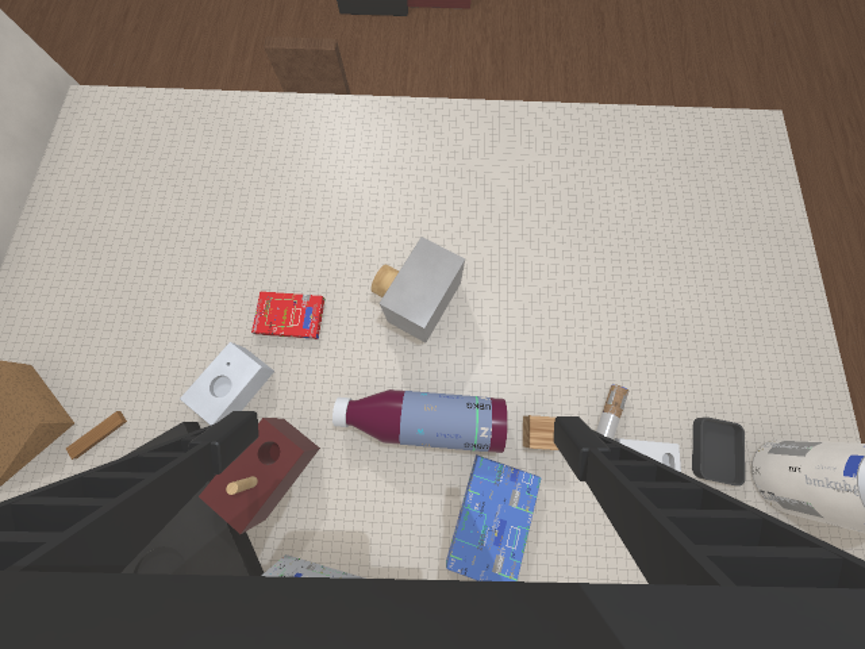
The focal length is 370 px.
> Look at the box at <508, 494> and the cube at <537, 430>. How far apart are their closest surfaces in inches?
0.9
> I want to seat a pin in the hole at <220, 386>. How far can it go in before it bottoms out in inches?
0.3
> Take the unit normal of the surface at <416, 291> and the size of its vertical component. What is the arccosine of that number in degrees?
0
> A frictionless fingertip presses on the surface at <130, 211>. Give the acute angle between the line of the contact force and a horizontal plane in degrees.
90
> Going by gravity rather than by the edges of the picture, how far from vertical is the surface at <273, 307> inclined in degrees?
90
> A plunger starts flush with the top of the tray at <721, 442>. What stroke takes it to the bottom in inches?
0.4
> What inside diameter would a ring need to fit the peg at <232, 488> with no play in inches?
0.4
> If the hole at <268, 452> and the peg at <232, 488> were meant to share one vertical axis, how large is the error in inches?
1.1
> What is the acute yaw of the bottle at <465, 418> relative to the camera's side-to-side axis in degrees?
5
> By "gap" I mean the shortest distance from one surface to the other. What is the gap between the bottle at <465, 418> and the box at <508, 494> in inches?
0.2
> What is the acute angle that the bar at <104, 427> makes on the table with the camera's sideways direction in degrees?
40
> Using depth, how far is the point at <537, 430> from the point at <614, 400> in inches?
3.8
